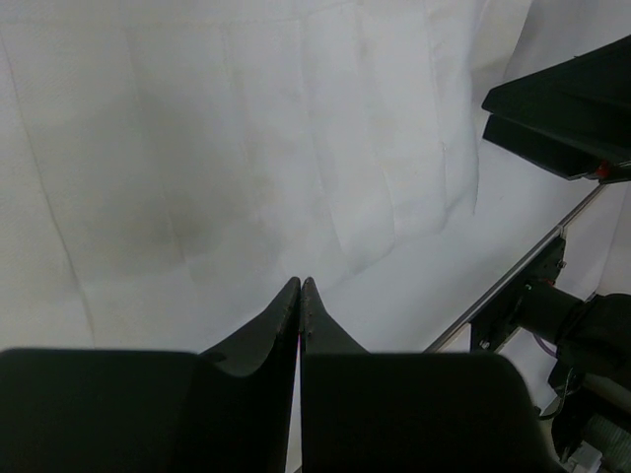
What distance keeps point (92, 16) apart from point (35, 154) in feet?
0.177

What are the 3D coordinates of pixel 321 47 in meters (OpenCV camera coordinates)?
(0.003, -0.097, 0.195)

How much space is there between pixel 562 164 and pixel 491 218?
0.098 meters

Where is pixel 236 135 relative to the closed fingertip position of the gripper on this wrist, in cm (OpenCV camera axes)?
(-3.2, -6.7, 3.7)

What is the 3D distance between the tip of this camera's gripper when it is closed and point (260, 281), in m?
0.087

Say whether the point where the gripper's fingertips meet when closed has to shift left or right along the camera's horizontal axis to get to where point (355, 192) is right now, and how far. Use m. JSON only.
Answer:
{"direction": "right", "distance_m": 0.031}

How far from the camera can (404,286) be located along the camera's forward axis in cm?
32.9

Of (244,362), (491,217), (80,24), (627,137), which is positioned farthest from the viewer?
(491,217)

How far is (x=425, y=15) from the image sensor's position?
0.716ft

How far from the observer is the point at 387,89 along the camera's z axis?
8.86 inches

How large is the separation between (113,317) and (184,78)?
116 millimetres

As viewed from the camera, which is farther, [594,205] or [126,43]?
[594,205]

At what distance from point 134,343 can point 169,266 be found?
45 millimetres

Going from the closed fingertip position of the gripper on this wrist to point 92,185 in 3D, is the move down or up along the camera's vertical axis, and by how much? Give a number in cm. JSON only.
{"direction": "up", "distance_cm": 3.9}

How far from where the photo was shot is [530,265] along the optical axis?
1.548 feet

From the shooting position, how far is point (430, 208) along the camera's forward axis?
0.289 metres

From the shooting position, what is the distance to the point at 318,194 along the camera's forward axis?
230 mm

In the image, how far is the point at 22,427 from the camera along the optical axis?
3.0 cm

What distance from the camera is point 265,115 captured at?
0.630ft

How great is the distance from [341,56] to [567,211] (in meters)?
0.431

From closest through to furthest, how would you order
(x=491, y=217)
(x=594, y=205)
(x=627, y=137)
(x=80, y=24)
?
(x=80, y=24) < (x=627, y=137) < (x=491, y=217) < (x=594, y=205)

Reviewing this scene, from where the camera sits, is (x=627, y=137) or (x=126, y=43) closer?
(x=126, y=43)

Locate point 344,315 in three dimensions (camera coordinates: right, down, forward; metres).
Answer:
(0.022, 0.057, 0.294)

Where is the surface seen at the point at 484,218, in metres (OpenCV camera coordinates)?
(0.162, -0.021, 0.369)

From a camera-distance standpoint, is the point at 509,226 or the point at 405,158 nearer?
the point at 405,158

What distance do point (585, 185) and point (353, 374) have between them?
0.587 meters

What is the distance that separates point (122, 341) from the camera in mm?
192
